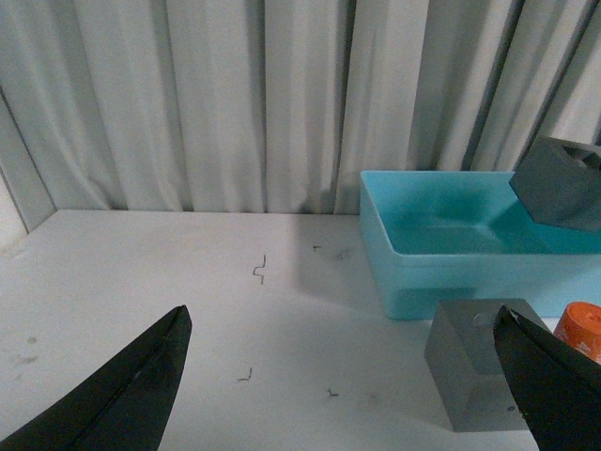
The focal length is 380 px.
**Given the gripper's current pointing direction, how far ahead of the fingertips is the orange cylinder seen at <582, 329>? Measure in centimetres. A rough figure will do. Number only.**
17

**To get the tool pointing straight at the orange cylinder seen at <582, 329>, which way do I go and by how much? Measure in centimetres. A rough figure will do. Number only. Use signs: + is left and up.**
-25, -18

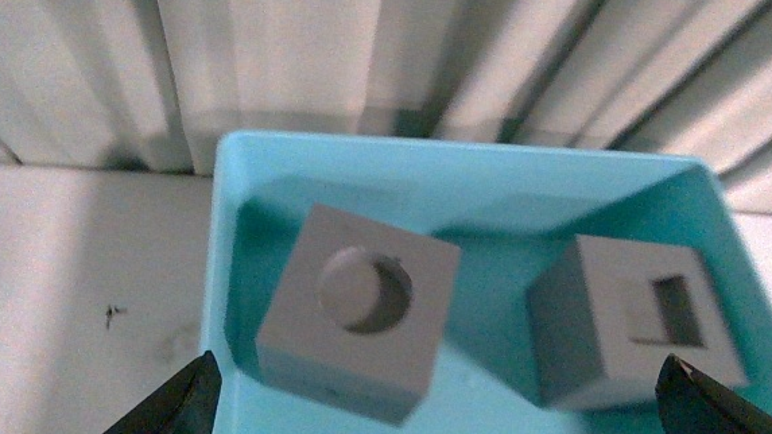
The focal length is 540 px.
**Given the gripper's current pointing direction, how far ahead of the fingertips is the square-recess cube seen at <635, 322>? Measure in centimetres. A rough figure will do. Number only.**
18

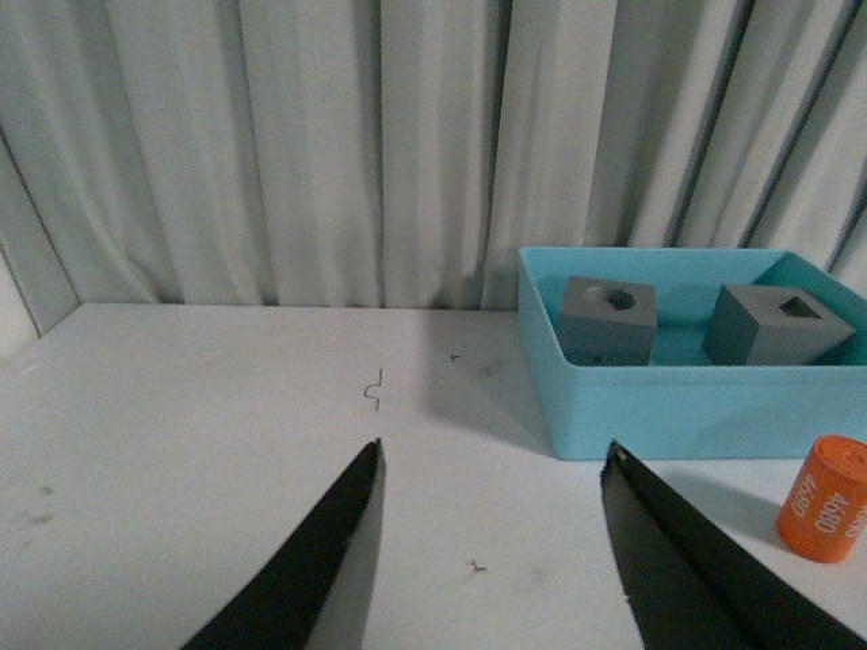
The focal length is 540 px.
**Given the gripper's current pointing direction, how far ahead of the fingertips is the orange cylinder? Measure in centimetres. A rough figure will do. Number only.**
17

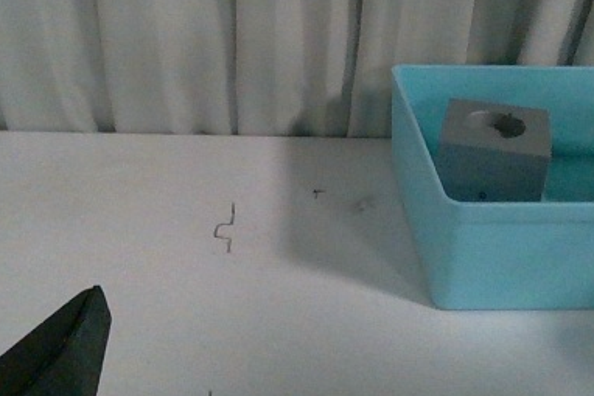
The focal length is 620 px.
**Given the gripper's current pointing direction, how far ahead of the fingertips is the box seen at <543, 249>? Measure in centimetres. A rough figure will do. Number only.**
26

